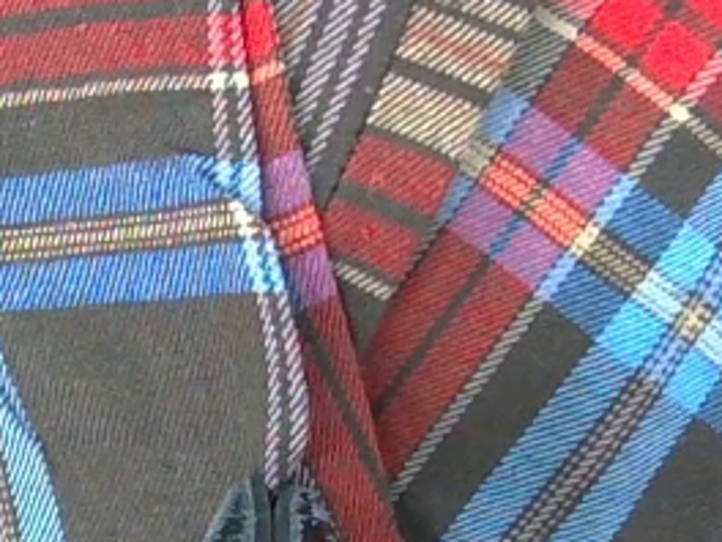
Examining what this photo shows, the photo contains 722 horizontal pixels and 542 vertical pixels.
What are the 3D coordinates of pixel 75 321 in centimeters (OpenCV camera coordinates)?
(-4.0, 0.7, 14.9)

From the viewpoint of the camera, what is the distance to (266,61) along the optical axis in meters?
0.142

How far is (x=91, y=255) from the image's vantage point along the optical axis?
0.486 feet

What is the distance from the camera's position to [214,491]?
149 mm

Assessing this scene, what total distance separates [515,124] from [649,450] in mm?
51

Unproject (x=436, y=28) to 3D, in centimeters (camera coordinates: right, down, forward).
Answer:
(0.9, -3.0, 14.1)

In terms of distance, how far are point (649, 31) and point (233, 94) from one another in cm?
5.7

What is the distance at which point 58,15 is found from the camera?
144 millimetres

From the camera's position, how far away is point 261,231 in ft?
0.468

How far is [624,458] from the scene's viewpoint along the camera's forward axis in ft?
0.520

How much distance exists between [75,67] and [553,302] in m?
0.075

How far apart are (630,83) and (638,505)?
0.061 m

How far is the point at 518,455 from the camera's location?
159 mm

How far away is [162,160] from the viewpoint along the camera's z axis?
145mm

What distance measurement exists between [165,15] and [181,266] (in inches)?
1.30

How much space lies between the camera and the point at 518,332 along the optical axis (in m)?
0.158

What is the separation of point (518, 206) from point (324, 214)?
0.097 feet

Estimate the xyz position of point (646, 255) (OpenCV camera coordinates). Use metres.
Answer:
(0.040, -0.002, 0.154)
